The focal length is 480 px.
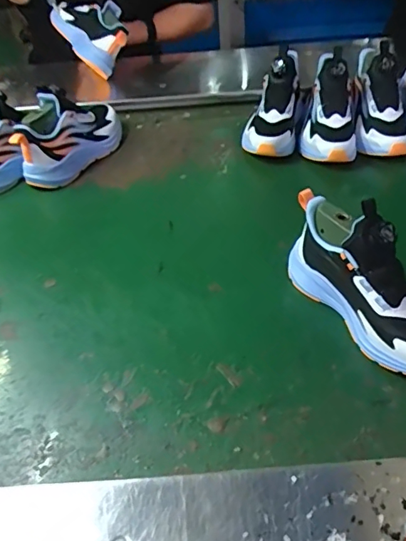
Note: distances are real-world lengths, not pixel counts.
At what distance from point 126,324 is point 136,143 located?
0.450 metres

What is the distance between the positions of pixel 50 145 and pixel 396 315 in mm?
598

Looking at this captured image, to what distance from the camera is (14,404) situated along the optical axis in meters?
0.521

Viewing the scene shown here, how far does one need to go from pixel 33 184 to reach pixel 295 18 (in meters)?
1.158

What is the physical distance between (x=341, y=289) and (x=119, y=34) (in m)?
0.732

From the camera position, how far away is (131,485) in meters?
0.412

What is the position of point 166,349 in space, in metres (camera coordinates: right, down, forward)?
(-0.042, 0.094, 0.557)

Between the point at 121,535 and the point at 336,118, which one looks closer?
the point at 121,535

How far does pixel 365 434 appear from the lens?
454mm

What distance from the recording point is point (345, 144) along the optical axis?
0.790 m

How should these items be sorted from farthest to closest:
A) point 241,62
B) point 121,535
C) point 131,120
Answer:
point 241,62 > point 131,120 > point 121,535

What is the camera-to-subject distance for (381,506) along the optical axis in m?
0.377

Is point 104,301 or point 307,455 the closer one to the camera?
point 307,455

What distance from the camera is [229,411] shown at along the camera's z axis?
1.605ft

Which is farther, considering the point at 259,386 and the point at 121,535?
the point at 259,386

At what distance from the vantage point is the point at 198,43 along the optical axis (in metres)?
1.303

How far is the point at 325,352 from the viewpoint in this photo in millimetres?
538

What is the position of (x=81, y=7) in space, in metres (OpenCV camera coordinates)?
(-0.252, -0.548, 1.083)

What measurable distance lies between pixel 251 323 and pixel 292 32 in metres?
1.354

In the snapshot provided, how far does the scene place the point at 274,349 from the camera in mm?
548

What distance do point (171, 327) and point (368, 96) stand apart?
564 millimetres

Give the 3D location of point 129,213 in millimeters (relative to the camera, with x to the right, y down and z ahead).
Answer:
(-110, -83, 746)

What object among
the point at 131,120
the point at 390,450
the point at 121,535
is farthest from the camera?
the point at 131,120
